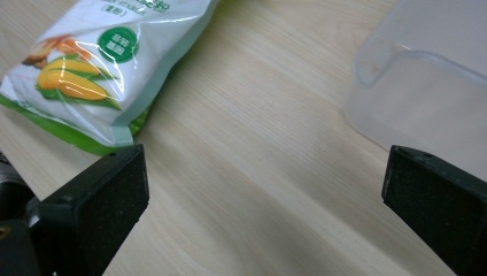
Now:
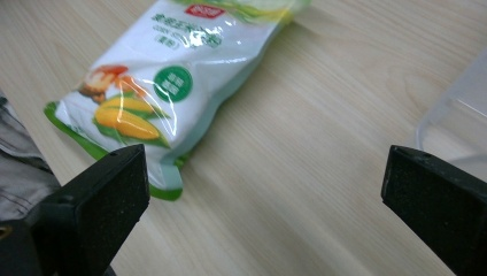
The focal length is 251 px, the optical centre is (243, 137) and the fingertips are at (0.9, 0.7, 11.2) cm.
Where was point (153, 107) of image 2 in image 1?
[99, 69]
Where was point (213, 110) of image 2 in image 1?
[164, 74]
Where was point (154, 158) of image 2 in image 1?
[104, 120]
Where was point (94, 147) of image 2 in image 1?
[45, 120]
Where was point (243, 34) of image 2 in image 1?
out of view
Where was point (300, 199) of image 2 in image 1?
[258, 152]
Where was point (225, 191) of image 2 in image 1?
[184, 152]
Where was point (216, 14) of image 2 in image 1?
out of view
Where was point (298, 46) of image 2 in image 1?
[249, 11]
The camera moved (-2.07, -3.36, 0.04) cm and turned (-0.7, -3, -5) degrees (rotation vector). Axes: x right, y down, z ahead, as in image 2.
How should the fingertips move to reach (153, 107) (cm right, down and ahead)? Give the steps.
In image 1: (99, 69)
Lens distortion: small
With the camera's turn undone = (99, 69) rotated by (0.7, 3, 5) degrees = (122, 56)
Parallax in y = 56 - 107 = -51 px
Pixels from centre = 56 - 137 = -81 px
Depth = (focal length · move down - pixels from centre · move ahead) / parallax = (251 · (-3.36) - (-81) · 0.04) / (-51) = (-843.36 - (-3.24)) / (-51) = -840.12 / (-51) = 16.5 cm
Right of the camera = (x - centre x) · depth / focal length = (153 - 243) · 16.5 / 251 = -5.9 cm
Down from the camera = (y - centre y) · depth / focal length = (107 - 137) · 16.5 / 251 = -2.0 cm
From the fingertips = (right, down, depth) - fingertips = (-5.9, -2.0, 16.5) - (0.9, 0.7, 11.2) = (-6.8, -2.7, 5.3) cm
Is that point where the fingertips would close? no
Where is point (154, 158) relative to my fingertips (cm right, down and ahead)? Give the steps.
In image 1: (104, 120)
Lens distortion: small
With the camera's turn undone = (104, 120) rotated by (0.7, 3, 5) degrees = (123, 106)
Parallax in y = 106 - 158 = -52 px
Pixels from centre = 106 - 137 = -31 px
Depth = (focal length · move down - pixels from centre · move ahead) / parallax = (251 · (-3.36) - (-31) · 0.04) / (-52) = (-843.36 - (-1.24)) / (-52) = -842.12 / (-52) = 16.2 cm
Right of the camera = (x - centre x) · depth / focal length = (154 - 243) · 16.2 / 251 = -5.7 cm
Down from the camera = (y - centre y) · depth / focal length = (158 - 137) · 16.2 / 251 = 1.4 cm
From the fingertips = (right, down, depth) - fingertips = (-5.7, 1.4, 16.2) - (0.9, 0.7, 11.2) = (-6.6, 0.7, 5.0) cm
Is that point where the fingertips would close? no
